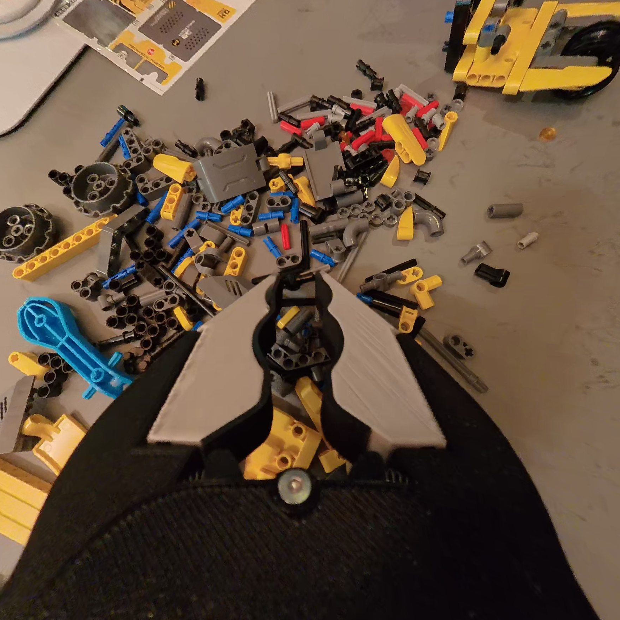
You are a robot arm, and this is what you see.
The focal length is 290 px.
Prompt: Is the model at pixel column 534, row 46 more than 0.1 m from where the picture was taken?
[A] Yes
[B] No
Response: [A] Yes

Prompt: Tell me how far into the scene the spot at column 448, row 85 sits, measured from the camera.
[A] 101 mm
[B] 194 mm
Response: [B] 194 mm

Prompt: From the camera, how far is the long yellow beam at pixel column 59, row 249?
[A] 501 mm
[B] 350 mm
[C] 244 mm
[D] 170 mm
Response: [D] 170 mm

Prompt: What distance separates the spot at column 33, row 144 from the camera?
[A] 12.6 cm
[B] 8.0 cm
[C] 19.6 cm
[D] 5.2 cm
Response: [C] 19.6 cm

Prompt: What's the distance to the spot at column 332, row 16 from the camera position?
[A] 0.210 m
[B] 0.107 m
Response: [A] 0.210 m

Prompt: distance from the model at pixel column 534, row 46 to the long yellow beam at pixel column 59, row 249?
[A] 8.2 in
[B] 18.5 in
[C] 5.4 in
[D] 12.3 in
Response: [D] 12.3 in

